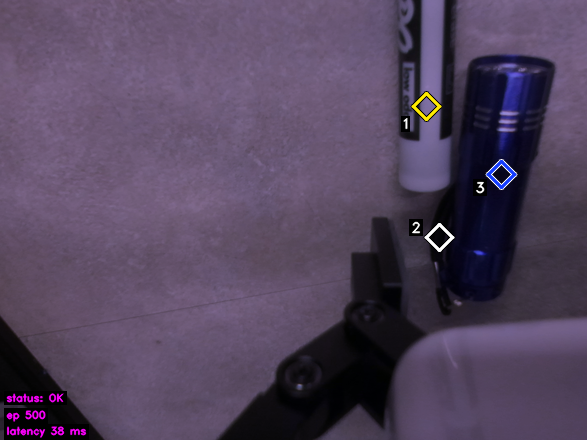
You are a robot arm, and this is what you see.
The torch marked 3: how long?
0.089 m.

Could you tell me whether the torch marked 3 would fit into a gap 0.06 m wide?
Yes.

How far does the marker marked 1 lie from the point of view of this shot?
0.137 m.

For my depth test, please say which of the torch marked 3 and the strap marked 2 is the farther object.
The strap.

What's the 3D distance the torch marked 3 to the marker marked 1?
0.033 m.

